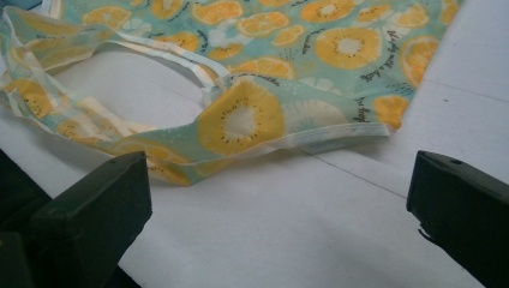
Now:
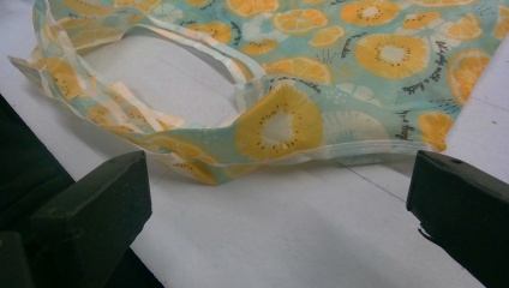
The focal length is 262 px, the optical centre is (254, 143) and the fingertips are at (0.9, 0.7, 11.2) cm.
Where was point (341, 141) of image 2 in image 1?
[302, 128]
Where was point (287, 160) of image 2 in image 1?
[253, 152]
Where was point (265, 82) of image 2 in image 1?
[227, 80]
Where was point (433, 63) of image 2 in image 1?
[386, 51]
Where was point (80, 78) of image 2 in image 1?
[51, 96]
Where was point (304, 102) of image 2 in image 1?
[263, 95]
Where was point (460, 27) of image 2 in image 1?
[409, 16]
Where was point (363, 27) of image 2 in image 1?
[321, 23]
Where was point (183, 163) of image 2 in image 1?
[153, 167]
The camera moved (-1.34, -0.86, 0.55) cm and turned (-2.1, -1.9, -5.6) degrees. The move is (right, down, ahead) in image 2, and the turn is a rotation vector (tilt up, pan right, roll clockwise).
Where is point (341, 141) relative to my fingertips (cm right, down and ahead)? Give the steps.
In image 1: (302, 128)
Lens distortion: small
Corrected for the turn = (302, 128) rotated by (2.1, 1.9, 5.6) degrees = (313, 123)
Shift in x = 313 - 341 = -28 px
Pixels from centre = 313 - 254 = 59 px
Depth = (focal length * move right - pixels from centre * move ahead) / shift = (262 * (-1.34) - 59 * 0.55) / (-28) = (-351.08 - 32.45) / (-28) = -383.53 / (-28) = 13.7 cm
Right of the camera = (x - centre x) * depth / focal length = (341 - 254) * 13.7 / 262 = 4.5 cm
Down from the camera = (y - centre y) * depth / focal length = (141 - 143) * 13.7 / 262 = -0.1 cm
From the fingertips = (right, down, depth) - fingertips = (4.5, -0.1, 13.7) - (0.9, 0.7, 11.2) = (3.6, -0.8, 2.5) cm
Would the fingertips close on that exact spot? no
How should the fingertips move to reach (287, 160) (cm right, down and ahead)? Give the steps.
In image 1: (253, 152)
Lens distortion: small
Corrected for the turn = (253, 152) rotated by (2.1, 1.9, 5.6) degrees = (261, 143)
Shift in x = 261 - 287 = -26 px
Pixels from centre = 261 - 254 = 7 px
Depth = (focal length * move right - pixels from centre * move ahead) / shift = (262 * (-1.34) - 7 * 0.55) / (-26) = (-351.08 - 3.85) / (-26) = -354.93 / (-26) = 13.7 cm
Right of the camera = (x - centre x) * depth / focal length = (287 - 254) * 13.7 / 262 = 1.7 cm
Down from the camera = (y - centre y) * depth / focal length = (160 - 143) * 13.7 / 262 = 0.9 cm
From the fingertips = (right, down, depth) - fingertips = (1.7, 0.9, 13.7) - (0.9, 0.7, 11.2) = (0.8, 0.2, 2.5) cm
Would the fingertips close on that exact spot? no
